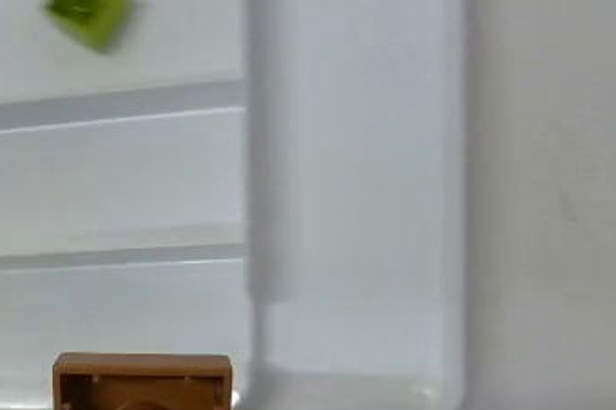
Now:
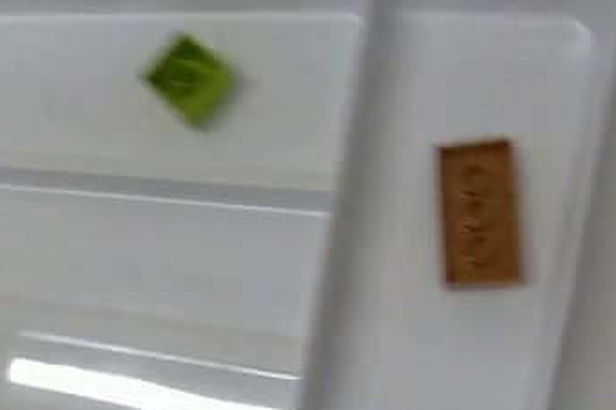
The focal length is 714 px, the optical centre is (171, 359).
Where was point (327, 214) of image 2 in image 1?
[242, 106]
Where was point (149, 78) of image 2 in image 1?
[49, 8]
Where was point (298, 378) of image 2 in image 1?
[240, 256]
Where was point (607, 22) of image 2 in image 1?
out of view
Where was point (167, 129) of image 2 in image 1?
[75, 56]
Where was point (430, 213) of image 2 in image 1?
[330, 88]
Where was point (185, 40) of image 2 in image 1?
out of view
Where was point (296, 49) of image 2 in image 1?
out of view
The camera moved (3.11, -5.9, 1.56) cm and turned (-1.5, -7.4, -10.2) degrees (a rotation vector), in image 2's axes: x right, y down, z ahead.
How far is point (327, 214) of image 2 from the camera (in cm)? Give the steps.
Match in image 1: (242, 106)
Lens distortion: small
With the camera's turn undone = (242, 106) rotated by (1.5, 7.4, 10.2) degrees = (385, 104)
Disparity in y = 104 - 214 = -110 px
Pixels from centre = 104 - 359 = -255 px
Depth = (focal length * move down - pixels from centre * move ahead) / disparity = (714 * (-5.9) - (-255) * 1.56) / (-110) = (-4212.6 - (-397.8)) / (-110) = -3814.8 / (-110) = 34.7 cm
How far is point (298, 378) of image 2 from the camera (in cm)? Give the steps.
Match in image 1: (240, 256)
Lens distortion: small
With the camera's turn undone = (240, 256) rotated by (1.5, 7.4, 10.2) degrees = (354, 257)
Disparity in y = 257 - 378 = -121 px
Pixels from centre = 257 - 359 = -102 px
Depth = (focal length * move down - pixels from centre * move ahead) / disparity = (714 * (-5.9) - (-102) * 1.56) / (-121) = (-4212.6 - (-159.12)) / (-121) = -4053.48 / (-121) = 33.5 cm
